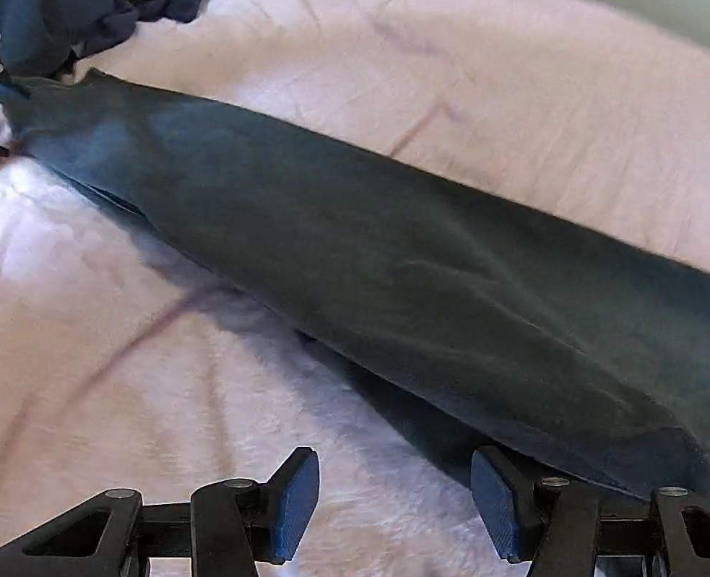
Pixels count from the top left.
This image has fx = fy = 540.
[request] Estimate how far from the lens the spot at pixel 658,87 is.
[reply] Its depth is about 66.0 centimetres.
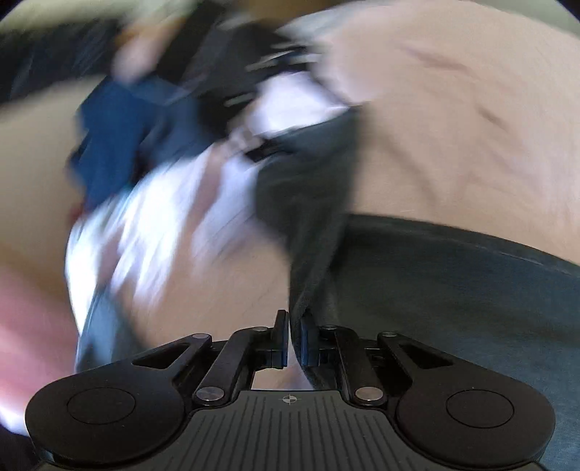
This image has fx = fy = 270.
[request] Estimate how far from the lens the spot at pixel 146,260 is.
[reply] Its depth is about 35.0 centimetres.
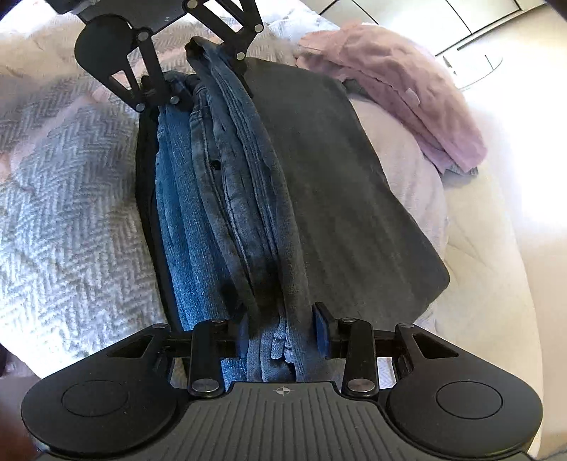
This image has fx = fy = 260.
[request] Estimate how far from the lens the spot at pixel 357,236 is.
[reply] Its depth is about 22.3 centimetres.
